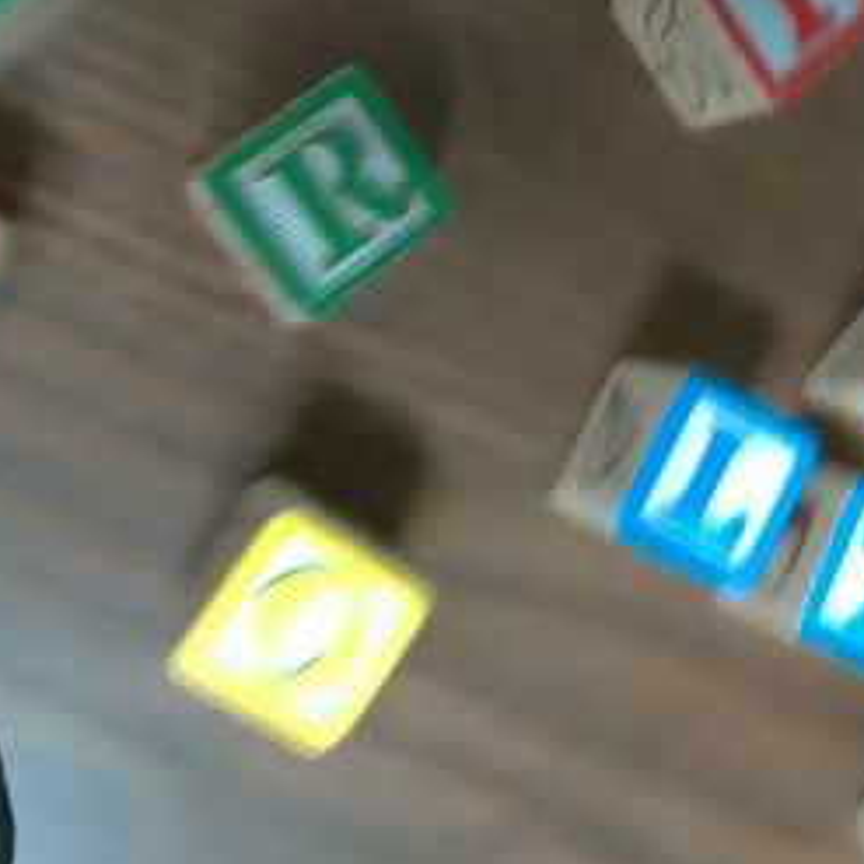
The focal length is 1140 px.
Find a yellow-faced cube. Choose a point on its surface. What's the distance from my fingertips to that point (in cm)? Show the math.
Where the fingertips would meet: at (461, 794), depth ≈ 9.5 cm
Yellow-faced cube: at (299, 638), depth ≈ 17.4 cm
Forward = object depth − fingertip depth = 17.4 − 9.5 = 7.9 cm
Right of the fingertips ≈ -2.6 cm
Down from the fingertips ≈ 0.4 cm
Straight-line distance = √(forward² + right² + down²) = √(7.9² + (-2.6)² + 0.4²) = 8.3 cm
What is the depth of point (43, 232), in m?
0.19
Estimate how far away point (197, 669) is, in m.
0.17
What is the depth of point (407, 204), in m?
0.17
